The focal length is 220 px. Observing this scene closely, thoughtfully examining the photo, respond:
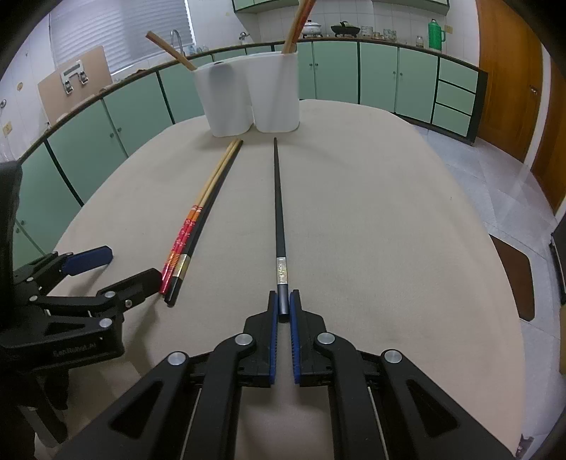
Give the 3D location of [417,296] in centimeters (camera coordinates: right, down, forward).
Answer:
(8.5, 3.5, 11.5)

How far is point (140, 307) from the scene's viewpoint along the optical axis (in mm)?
132

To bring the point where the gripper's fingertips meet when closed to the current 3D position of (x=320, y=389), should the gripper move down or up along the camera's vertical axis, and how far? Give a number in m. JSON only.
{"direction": "down", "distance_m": 0.039}

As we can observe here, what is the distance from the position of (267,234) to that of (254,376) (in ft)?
0.374

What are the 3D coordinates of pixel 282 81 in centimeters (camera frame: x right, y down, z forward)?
(-0.1, -20.8, 22.7)

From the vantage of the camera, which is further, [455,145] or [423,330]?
[455,145]

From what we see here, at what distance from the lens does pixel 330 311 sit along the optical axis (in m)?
0.119

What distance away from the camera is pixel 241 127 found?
0.299m

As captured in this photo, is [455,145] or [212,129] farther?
[455,145]

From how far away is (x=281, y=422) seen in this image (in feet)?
0.266

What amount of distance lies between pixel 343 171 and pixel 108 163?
149.2 cm

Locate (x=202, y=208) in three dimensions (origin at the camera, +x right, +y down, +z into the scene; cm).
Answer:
(-7.5, -3.0, 19.1)

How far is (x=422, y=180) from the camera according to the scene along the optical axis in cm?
19.0

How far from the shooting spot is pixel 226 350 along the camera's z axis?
2.77 inches

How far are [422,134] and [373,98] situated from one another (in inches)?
23.60

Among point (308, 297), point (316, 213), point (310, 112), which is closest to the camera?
point (308, 297)

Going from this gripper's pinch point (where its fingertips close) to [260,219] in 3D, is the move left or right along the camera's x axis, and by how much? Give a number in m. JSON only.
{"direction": "left", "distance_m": 0.020}

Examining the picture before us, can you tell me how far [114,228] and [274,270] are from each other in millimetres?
207

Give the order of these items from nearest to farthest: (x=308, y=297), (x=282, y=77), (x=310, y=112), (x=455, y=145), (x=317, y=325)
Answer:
(x=317, y=325) → (x=308, y=297) → (x=282, y=77) → (x=310, y=112) → (x=455, y=145)

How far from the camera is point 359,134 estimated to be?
0.267 meters

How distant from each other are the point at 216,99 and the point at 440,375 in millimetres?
377

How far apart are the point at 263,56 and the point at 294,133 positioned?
0.402 ft

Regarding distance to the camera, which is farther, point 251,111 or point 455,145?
point 455,145

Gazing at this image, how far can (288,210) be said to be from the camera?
0.586 ft

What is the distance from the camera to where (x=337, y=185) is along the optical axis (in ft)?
0.634

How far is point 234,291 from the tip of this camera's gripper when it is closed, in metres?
0.033

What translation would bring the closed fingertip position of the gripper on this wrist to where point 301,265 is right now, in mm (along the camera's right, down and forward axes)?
(11, -20, 13)
